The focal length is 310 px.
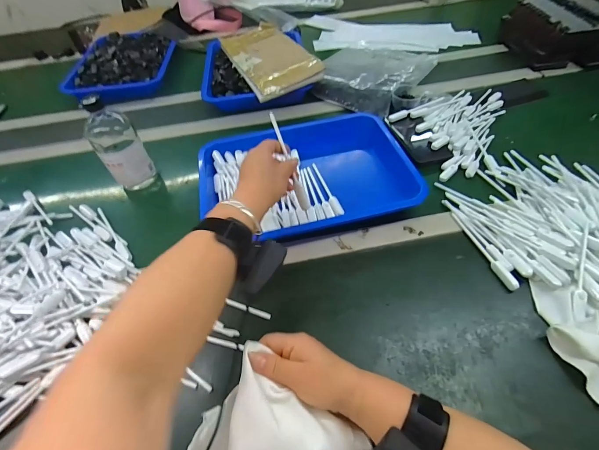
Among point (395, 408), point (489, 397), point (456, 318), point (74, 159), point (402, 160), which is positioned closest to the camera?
point (395, 408)

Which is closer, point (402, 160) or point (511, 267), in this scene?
point (511, 267)

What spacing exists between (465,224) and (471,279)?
0.310 ft

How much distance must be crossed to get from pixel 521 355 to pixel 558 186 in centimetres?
30.4

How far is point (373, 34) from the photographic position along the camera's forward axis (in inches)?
39.29

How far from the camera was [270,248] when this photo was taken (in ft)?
1.15

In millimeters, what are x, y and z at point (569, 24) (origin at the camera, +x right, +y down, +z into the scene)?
(616, -457, 710)

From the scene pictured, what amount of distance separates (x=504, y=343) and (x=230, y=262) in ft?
1.13

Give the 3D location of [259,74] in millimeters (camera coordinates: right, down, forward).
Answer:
(-91, -344, 715)

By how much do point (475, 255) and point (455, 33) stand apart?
2.707ft

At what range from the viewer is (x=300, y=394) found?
0.30 meters

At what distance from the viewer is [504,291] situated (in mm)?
425

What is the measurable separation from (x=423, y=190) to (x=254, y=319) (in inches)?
12.67

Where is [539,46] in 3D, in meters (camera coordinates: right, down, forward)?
(0.583, -0.431, 0.756)

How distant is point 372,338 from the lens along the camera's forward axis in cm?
40.3

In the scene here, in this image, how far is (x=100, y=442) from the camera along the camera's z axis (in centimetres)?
19.8

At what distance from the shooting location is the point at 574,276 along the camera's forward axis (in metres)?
0.41

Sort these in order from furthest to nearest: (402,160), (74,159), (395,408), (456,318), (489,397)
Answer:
(74,159) → (402,160) → (456,318) → (489,397) → (395,408)

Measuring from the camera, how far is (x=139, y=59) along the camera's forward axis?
0.87 metres

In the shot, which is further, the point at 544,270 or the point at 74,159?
the point at 74,159

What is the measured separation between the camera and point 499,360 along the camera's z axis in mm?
373

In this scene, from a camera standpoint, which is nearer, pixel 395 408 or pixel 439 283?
pixel 395 408

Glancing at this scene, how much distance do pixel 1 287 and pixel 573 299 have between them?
2.577ft
